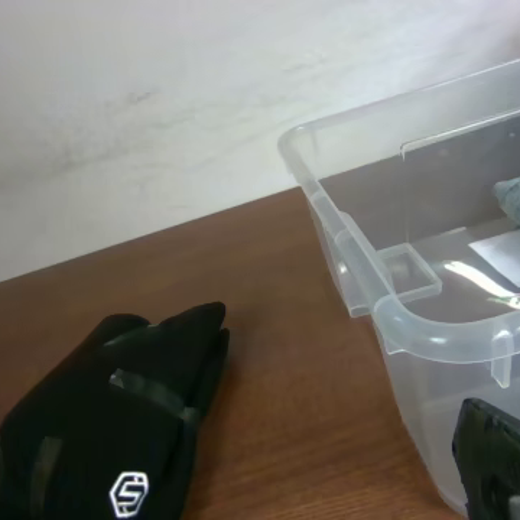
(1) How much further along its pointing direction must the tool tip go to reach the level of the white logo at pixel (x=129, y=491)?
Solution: ~3.8 in
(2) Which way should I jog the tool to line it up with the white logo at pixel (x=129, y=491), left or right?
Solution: Left
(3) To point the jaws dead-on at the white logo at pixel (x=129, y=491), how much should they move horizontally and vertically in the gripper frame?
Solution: Left 2.1 in and down 5.7 in
